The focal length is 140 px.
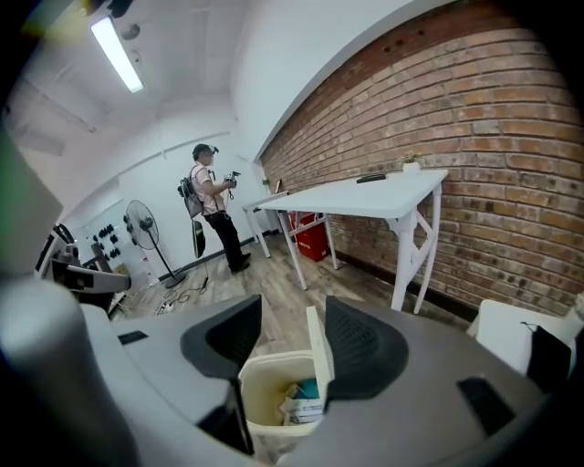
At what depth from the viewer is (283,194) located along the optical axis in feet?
5.657

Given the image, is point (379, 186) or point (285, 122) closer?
point (379, 186)

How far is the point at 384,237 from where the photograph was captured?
2.564 feet

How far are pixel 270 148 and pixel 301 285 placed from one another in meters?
1.751

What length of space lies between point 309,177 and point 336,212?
109.8 cm

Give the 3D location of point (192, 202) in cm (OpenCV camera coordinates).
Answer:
(-100.9, -26.8, 115.2)

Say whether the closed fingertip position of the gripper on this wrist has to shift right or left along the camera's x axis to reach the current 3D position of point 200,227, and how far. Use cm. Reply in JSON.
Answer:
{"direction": "left", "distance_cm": 95.9}

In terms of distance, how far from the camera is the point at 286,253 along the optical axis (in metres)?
1.770

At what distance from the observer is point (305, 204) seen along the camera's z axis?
34.1cm

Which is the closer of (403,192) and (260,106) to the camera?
(403,192)

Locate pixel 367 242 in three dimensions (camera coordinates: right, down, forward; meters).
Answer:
(0.530, 0.088, 0.930)

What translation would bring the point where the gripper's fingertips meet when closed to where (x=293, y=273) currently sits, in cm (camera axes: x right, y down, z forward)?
(-0.6, 37.4, 121.4)

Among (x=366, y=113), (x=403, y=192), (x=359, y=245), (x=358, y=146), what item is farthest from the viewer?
(x=359, y=245)

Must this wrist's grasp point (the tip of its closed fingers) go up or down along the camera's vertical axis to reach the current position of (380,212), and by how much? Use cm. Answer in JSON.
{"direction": "up", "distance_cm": 7.6}

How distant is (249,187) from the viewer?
7.696 ft

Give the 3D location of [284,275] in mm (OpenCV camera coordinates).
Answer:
(-103, 452, 1311)

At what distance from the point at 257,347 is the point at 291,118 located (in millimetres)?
1822

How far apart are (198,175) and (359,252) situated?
1.603m

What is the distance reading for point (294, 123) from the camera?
3.541ft

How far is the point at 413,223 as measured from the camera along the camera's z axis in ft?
0.713

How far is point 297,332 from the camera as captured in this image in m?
0.716

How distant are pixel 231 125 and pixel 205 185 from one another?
172.0 cm

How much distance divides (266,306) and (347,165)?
46.63 inches

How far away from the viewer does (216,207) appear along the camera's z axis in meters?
1.297

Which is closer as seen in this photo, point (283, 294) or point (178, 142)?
point (283, 294)

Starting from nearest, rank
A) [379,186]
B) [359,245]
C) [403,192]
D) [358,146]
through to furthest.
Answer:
[403,192], [379,186], [358,146], [359,245]

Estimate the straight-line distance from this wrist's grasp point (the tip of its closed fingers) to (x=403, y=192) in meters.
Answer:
0.234
